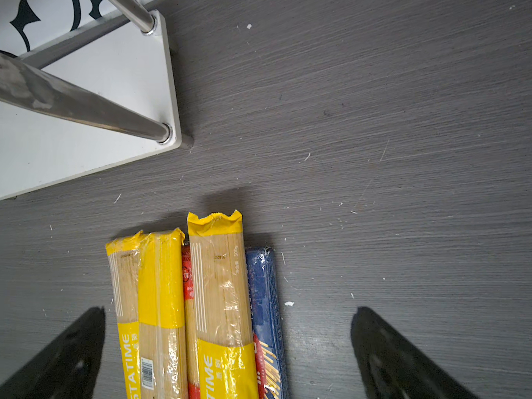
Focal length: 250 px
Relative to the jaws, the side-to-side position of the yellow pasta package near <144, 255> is 14.7 cm left.
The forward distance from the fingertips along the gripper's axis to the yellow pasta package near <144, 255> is 24.3 cm.
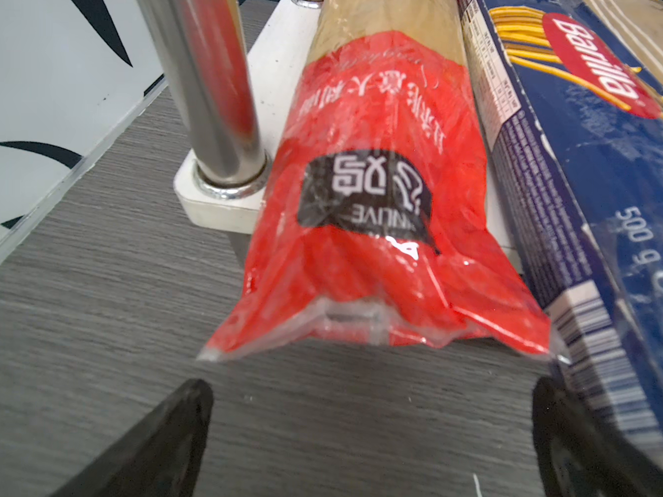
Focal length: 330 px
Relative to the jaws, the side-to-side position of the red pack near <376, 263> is 0.3 cm right.
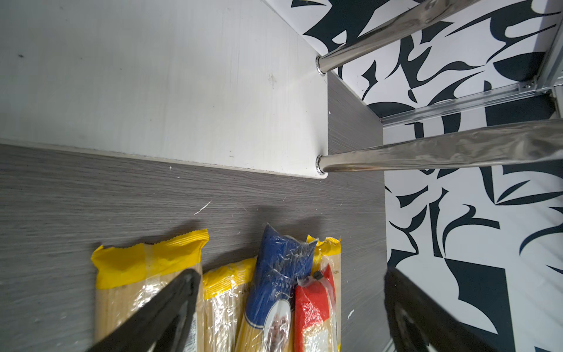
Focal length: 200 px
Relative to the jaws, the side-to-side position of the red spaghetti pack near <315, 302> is 3.5 cm right.
